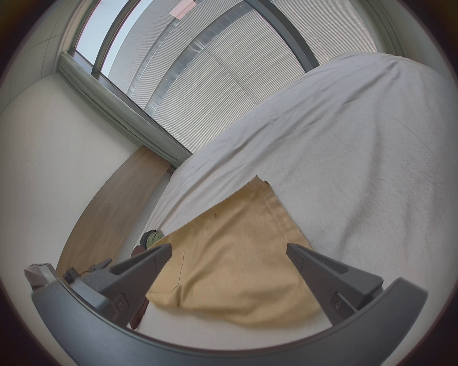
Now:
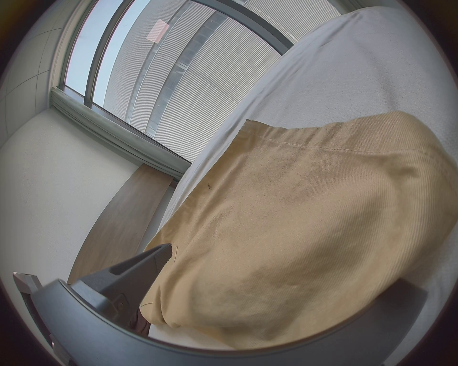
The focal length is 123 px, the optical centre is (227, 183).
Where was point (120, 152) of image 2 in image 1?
[121, 130]
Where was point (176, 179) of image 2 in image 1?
[173, 166]
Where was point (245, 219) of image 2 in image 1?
[241, 262]
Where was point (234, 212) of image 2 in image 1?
[235, 253]
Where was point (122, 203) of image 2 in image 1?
[118, 184]
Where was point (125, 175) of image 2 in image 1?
[123, 155]
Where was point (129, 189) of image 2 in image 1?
[126, 170]
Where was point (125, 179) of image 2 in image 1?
[124, 159]
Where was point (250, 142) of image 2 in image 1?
[254, 194]
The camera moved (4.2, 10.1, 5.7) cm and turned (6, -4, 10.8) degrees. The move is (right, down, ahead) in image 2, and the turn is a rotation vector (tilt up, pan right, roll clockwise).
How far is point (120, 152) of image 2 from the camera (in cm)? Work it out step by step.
Same point in image 1: (121, 130)
Lens distortion: too large to triangulate
Depth by eye ≈ 108.2 cm
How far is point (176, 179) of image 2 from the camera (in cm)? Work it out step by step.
Same point in image 1: (173, 166)
Lens distortion: small
With the camera's turn undone = (173, 166) rotated by (-6, 4, -10.8) degrees = (182, 188)
Parallax in y = 188 - 179 = 9 px, too small to triangulate
Depth by eye ≈ 133.1 cm
